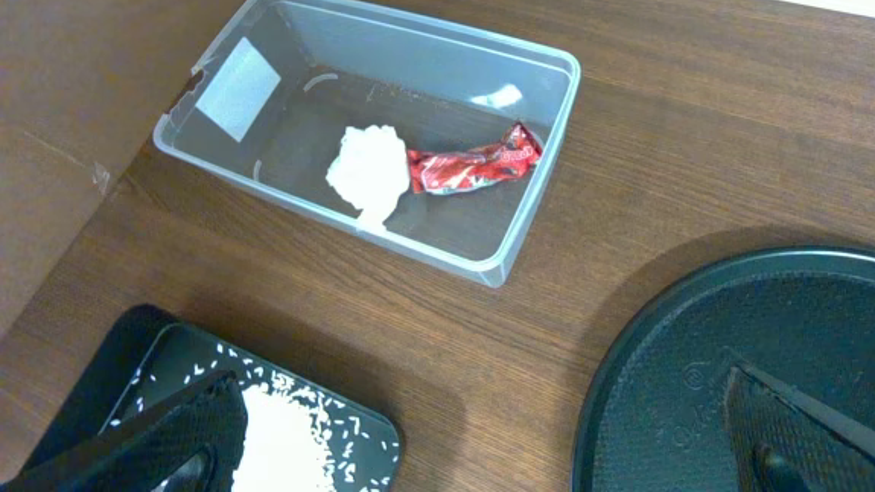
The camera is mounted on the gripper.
TCP to the white tissue along tool axis (metres)	0.34
fingertip plane to the red wrapper (metres)	0.33
L/R of the red wrapper w.r.t. gripper	left
